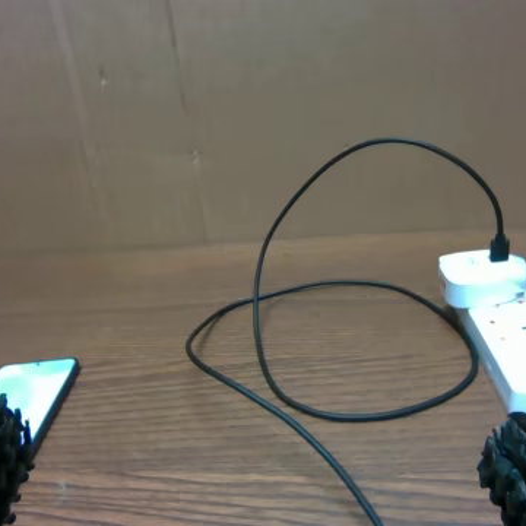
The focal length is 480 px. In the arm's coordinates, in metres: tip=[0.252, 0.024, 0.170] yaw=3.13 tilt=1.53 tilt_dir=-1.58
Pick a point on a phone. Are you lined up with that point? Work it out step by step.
Phone: pixel (34, 382)
Going straight down, the gripper lands: below the picture
Offset right in the picture: about -0.223 m
Offset up in the picture: about 0.241 m
Picture right, in the arm's axes = (cos(yaw), sin(yaw)) = (cos(3.13), sin(3.13)) = (-1.000, 0.012)
Picture up, in the arm's axes = (-sin(yaw), cos(yaw)) = (-0.012, -1.000)
Move = offset right * picture right + offset up * picture up = -0.223 * (-1.000, 0.012) + 0.241 * (-0.012, -1.000) = (0.220, -0.244) m
Goal = tip + move = (0.252, 0.024) + (0.220, -0.244) = (0.472, -0.220) m
Distance to move = sqrt(0.220^2 + (-0.244)^2) = 0.329 m
Lined up (within 0.02 m)? 0.329 >= 0.02, so no
